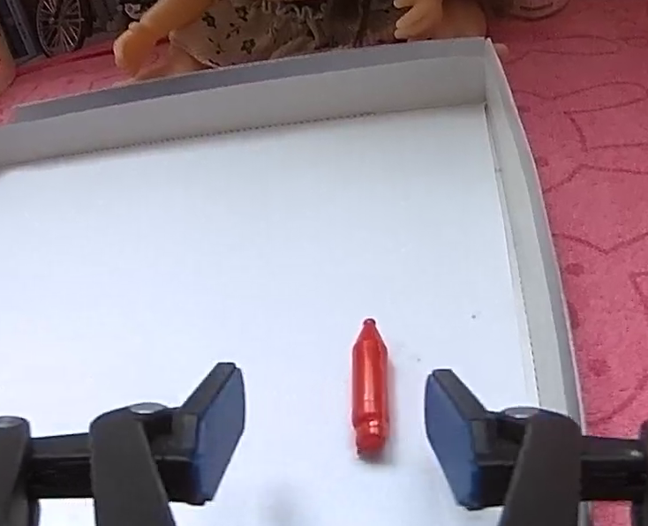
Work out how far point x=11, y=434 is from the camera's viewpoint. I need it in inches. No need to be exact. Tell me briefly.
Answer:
The camera is separated from point x=11, y=434 by 3 in.
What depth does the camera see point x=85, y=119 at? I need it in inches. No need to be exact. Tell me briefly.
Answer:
Seen from the camera, point x=85, y=119 lies at a depth of 13 in.
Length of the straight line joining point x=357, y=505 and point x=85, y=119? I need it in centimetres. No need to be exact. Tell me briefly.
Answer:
The Euclidean distance from point x=357, y=505 to point x=85, y=119 measures 25 cm.
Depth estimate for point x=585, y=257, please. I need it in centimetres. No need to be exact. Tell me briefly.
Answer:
In this image, the depth of point x=585, y=257 is roughly 22 cm.
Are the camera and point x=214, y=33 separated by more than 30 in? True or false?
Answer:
False
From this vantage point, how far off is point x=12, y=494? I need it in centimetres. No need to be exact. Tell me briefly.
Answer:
Seen from the camera, point x=12, y=494 lies at a depth of 7 cm.
